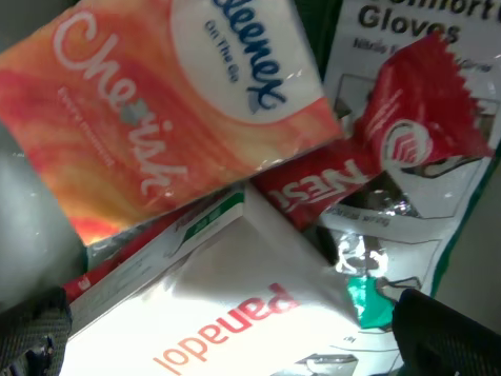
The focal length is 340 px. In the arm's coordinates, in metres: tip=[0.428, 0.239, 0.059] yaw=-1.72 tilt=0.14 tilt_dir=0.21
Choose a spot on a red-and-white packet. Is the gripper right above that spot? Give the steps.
Red-and-white packet: at (417, 130)
Going straight down, the gripper lands at: (226, 307)
Gap right in the picture ≈ 0.053 m
Gap up in the picture ≈ 0.047 m
Picture right, in the arm's axes = (cos(yaw), sin(yaw)) = (cos(-1.72), sin(-1.72)) = (-0.149, -0.989)
Picture up, in the arm's axes = (-sin(yaw), cos(yaw)) = (0.989, -0.149)
Move = gap right * picture right + gap up * picture up = 0.053 * (-0.149, -0.989) + 0.047 * (0.989, -0.149) = (0.039, -0.059) m
Target = tip + move = (0.428, 0.239) + (0.039, -0.059) = (0.467, 0.180) m
Distance to move = sqrt(0.039^2 + (-0.059)^2) = 0.071 m
Lined up (within 0.02 m)? 0.071 >= 0.02, so no
